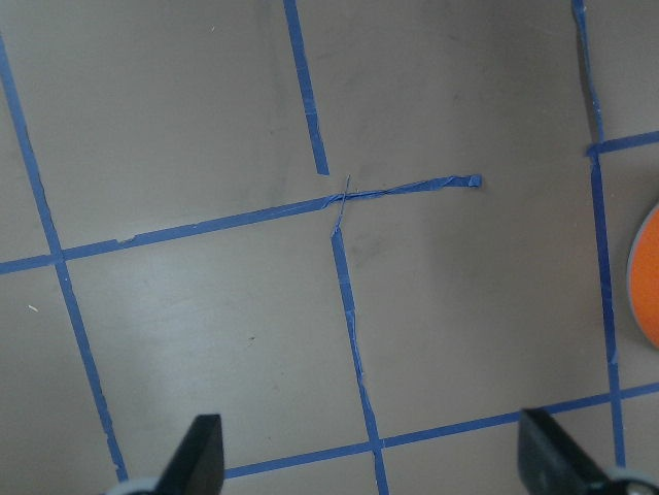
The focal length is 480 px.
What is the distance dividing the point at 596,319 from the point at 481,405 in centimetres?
13.4

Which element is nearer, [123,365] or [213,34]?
[213,34]

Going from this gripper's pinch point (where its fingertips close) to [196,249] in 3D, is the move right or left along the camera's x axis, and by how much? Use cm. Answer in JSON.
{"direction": "left", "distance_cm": 13.1}

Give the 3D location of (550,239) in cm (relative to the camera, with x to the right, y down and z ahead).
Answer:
(19.8, -0.9, 43.2)

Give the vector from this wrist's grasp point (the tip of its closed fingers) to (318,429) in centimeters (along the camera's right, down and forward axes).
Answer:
(-2.4, 11.4, 29.4)

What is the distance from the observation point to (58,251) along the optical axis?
0.420m

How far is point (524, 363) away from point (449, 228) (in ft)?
0.489

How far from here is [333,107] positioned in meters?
0.408

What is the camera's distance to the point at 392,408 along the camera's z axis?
1.486 feet

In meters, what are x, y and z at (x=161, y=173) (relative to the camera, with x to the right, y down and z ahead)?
(-0.146, -0.065, 0.412)

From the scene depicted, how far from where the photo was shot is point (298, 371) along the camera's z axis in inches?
17.50

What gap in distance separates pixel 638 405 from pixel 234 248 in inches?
16.31

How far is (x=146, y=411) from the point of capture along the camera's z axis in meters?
0.446

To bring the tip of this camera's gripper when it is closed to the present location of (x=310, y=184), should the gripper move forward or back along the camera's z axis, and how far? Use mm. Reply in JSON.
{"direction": "forward", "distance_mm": 257}

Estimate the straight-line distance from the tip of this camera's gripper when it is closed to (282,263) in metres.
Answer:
0.277

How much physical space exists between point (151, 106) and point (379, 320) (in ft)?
0.892

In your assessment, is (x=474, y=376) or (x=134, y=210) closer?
(x=134, y=210)

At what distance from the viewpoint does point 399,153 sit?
1.363 feet

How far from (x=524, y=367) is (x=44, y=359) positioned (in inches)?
17.50

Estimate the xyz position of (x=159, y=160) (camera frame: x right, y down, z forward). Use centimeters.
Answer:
(-14.7, -7.6, 41.0)

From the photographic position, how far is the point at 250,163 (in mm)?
413

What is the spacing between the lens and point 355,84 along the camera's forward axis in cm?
40.5

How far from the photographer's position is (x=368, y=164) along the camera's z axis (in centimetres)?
41.6

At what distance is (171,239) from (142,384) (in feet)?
0.455
